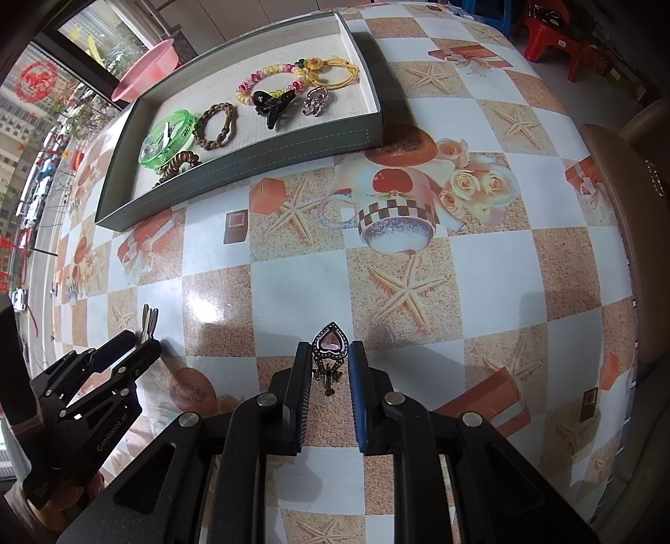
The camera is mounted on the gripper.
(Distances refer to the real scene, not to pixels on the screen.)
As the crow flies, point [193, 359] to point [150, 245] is 116 mm.
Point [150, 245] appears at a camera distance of 199 mm.
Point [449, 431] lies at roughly 62 mm from the camera.
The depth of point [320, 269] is 161 mm.
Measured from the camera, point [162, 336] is 183 mm away.
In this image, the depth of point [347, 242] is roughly 160 mm.
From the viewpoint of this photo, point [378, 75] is 174 mm away.
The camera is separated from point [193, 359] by 173 mm.
